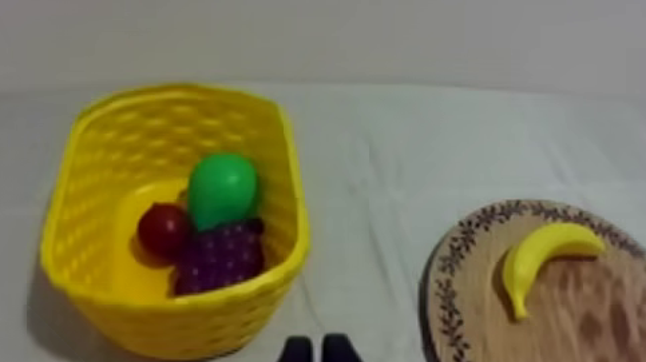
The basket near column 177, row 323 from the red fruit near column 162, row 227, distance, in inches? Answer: 4.8 in
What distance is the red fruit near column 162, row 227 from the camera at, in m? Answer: 0.412 m
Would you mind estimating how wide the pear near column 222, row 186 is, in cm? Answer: 6.1 cm
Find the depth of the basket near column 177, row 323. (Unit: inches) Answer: 12.3 in
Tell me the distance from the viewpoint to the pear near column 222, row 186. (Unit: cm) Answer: 42.4 cm
